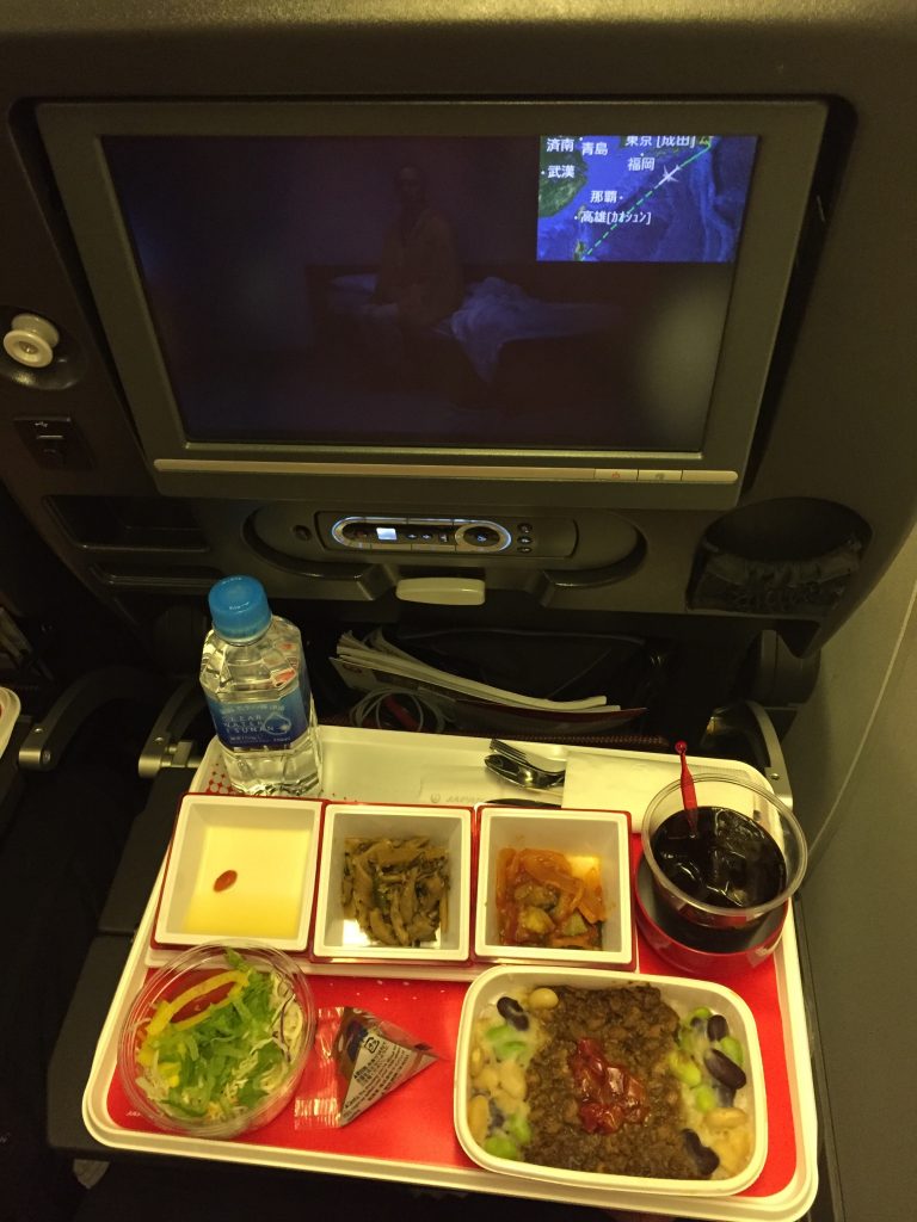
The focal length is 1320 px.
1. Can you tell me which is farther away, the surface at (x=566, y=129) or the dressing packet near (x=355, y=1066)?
The dressing packet near (x=355, y=1066)
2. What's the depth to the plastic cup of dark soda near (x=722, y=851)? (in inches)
26.9 in
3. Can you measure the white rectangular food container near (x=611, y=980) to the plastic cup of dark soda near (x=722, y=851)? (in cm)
9.1 cm
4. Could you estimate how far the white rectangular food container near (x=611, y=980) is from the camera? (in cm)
64.7 cm
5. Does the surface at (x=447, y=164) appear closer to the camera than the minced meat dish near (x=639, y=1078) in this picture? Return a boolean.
True
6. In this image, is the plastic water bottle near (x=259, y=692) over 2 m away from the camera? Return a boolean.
False
